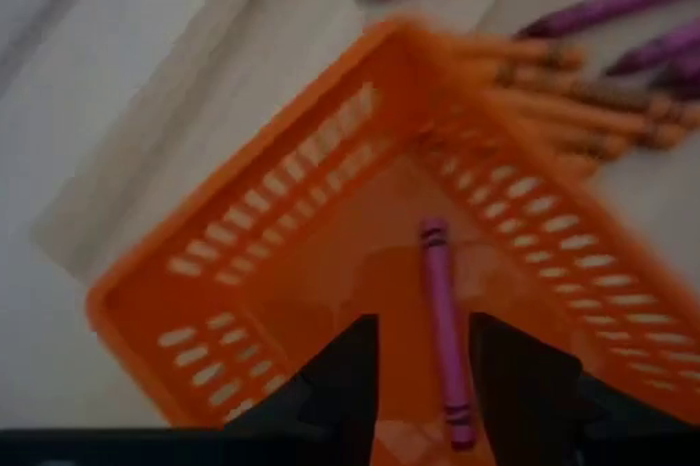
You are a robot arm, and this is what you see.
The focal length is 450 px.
State the lateral offset of the single magenta crayon located at (x=447, y=332) with respect to the gripper tips. Measure in centimeters.
Answer: For the single magenta crayon located at (x=447, y=332): 1.1 cm to the right.
How far does the hand need to go straight ahead to be even with the single magenta crayon located at (x=447, y=332) (centimeters)?
Answer: Estimated 4.3 cm.
How far above or below the gripper's pointing line is the single magenta crayon located at (x=447, y=332) in the wrist camera image (centimeters)?
Answer: A correction of 2.5 cm down.
